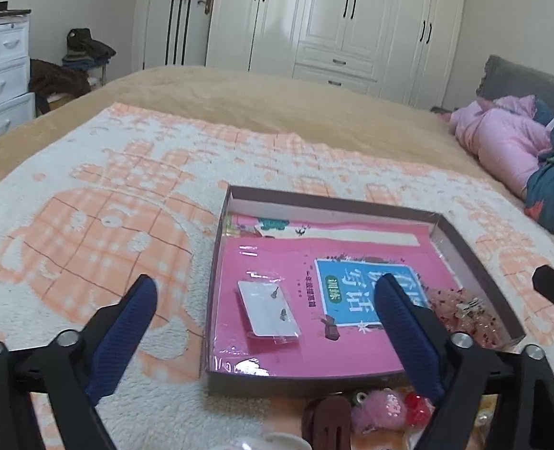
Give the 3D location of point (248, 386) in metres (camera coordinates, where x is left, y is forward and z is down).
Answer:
(0.017, 0.164, 0.101)

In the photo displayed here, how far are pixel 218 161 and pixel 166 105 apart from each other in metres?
0.358

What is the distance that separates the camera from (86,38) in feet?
5.036

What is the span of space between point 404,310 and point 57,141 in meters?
0.567

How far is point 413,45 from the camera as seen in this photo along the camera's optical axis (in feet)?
7.187

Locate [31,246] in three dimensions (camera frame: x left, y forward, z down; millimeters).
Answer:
(252, 225, 28)

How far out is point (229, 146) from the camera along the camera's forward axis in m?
0.511

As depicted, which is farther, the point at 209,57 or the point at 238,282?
the point at 209,57

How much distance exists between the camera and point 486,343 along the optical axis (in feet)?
0.687

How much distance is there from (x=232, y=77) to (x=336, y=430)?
1389 mm

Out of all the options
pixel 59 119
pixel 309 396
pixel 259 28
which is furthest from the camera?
pixel 259 28

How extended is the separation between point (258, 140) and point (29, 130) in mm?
502

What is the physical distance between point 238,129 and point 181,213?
32.4 centimetres

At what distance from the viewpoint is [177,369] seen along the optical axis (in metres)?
0.184

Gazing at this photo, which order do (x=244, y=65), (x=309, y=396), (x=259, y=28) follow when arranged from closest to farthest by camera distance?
1. (x=309, y=396)
2. (x=259, y=28)
3. (x=244, y=65)

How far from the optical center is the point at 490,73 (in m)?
1.560

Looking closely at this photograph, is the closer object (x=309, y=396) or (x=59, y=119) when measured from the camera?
(x=309, y=396)

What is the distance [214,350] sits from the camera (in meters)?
0.202

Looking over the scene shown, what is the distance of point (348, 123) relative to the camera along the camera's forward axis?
84.4cm

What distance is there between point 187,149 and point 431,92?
9.379 ft

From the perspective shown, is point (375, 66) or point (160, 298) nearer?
point (160, 298)

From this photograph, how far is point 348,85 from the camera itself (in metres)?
2.446

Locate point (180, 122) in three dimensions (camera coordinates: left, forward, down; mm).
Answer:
(207, 581, -218)
